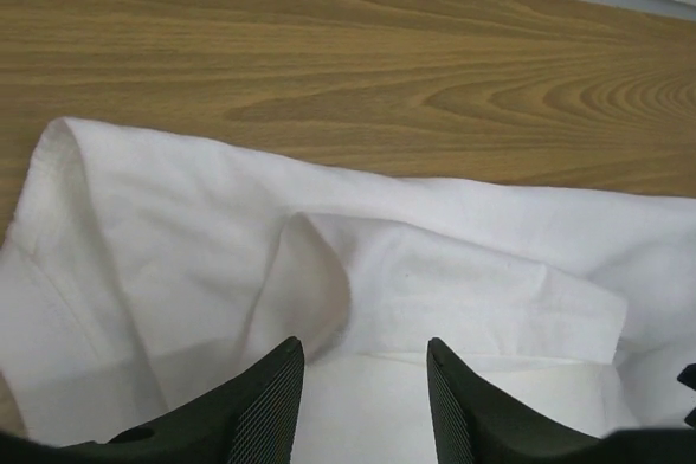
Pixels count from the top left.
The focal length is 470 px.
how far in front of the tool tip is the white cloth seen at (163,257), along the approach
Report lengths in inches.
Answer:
1.1
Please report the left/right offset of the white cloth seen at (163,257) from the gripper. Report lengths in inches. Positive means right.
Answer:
-2.7
